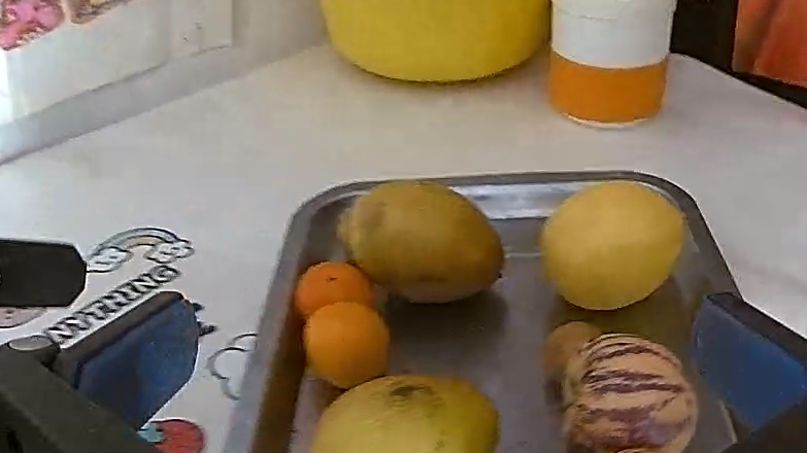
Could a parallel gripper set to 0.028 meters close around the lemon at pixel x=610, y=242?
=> nope
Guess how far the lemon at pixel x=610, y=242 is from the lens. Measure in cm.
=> It's about 30.0 centimeters away.
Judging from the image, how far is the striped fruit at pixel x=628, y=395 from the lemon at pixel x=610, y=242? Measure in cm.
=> Looks like 8.7 centimeters.
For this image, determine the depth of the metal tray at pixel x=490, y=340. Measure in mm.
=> Around 310 millimeters.
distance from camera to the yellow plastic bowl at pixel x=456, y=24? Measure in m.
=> About 0.493 meters.
